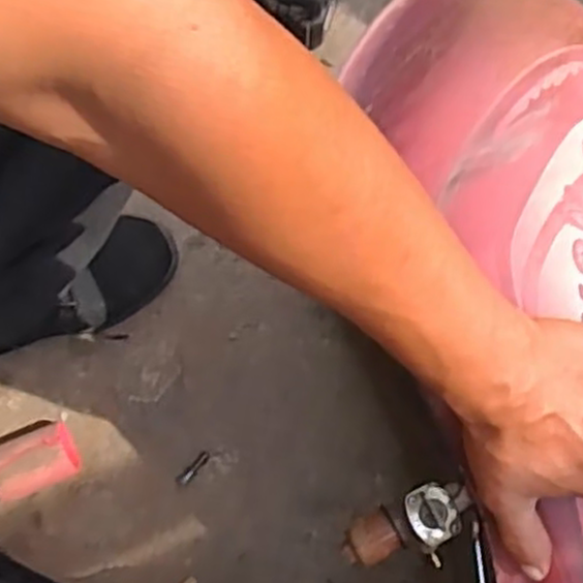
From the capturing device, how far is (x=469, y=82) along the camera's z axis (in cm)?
43.4

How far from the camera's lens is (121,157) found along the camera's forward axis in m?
0.27

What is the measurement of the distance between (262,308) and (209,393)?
0.09 m

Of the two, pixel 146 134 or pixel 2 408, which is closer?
pixel 146 134

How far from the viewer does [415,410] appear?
2.240 ft

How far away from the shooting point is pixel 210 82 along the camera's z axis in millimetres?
235

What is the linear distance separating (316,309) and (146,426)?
0.18 m

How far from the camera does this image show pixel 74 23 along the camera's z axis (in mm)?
215

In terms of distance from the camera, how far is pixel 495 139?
1.401 feet

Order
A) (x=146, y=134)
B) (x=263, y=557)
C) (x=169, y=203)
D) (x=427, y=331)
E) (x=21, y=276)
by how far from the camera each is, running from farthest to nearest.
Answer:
1. (x=263, y=557)
2. (x=21, y=276)
3. (x=427, y=331)
4. (x=169, y=203)
5. (x=146, y=134)

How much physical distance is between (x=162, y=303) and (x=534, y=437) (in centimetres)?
40.7

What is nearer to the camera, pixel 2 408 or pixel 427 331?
pixel 427 331

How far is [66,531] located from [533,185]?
1.588 ft

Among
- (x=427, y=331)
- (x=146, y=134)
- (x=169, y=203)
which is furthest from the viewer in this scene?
(x=427, y=331)

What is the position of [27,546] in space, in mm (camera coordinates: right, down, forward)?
(-225, 218, 661)

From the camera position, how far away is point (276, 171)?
260 millimetres

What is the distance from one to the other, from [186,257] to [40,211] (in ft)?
0.92

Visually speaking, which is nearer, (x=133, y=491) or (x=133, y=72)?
(x=133, y=72)

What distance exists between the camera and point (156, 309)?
0.71 metres

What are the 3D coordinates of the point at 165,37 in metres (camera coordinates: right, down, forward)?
(-0.035, -0.071, 0.225)

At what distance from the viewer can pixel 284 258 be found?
0.30 metres

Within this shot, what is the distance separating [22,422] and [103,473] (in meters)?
0.09

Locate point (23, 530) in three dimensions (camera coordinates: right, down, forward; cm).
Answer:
(-23.0, 20.5, 66.5)
